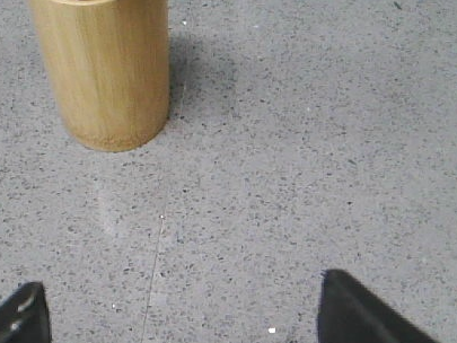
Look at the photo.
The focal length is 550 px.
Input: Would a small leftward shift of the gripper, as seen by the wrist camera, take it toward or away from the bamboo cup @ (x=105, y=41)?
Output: toward
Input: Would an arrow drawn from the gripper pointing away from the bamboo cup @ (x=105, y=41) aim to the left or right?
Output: right
